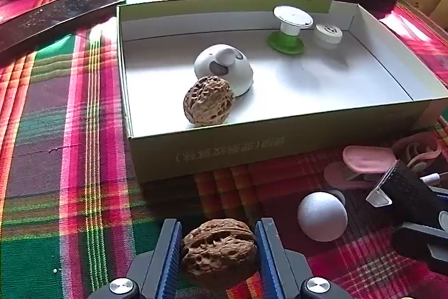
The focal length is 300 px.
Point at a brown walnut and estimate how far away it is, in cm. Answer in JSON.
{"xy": [218, 252], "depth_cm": 10.1}
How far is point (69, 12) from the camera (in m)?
0.254
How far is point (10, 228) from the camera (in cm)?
13.1
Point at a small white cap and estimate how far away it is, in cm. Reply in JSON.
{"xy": [292, 18], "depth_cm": 22.6}
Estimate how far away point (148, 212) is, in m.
0.148
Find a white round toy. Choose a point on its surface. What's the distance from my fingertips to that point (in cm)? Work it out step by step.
Where the fingertips would meet: pixel (216, 229), depth ≈ 13.1 cm
White round toy: pixel (221, 60), depth ≈ 19.4 cm
Forward = object depth − fingertip depth = 19.4 − 13.1 = 6.3 cm
Right of the fingertips ≈ 0.3 cm
Down from the fingertips ≈ -9.4 cm
Total distance = √(forward² + right² + down²) = √(6.3² + 0.3² + (-9.4)²) = 11.3 cm
